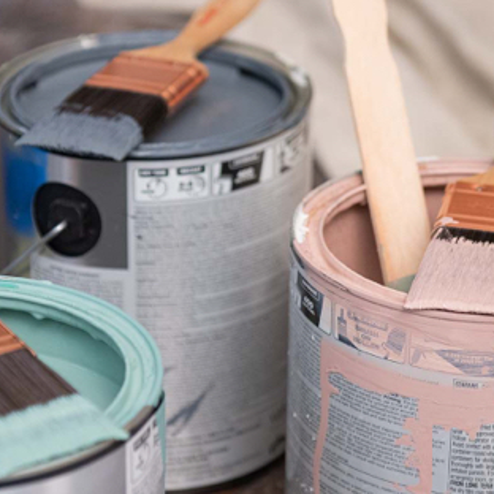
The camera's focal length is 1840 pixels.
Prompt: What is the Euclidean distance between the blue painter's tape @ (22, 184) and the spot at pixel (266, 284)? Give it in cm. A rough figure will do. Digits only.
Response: 14

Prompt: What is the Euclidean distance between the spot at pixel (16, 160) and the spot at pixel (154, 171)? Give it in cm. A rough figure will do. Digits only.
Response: 8

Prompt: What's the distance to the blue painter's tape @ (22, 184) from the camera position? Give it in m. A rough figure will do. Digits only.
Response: 0.96

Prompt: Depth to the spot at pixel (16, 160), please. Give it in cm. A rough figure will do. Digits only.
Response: 96

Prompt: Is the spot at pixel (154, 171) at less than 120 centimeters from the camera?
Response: yes

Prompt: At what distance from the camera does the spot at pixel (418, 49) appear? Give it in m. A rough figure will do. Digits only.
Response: 1.38

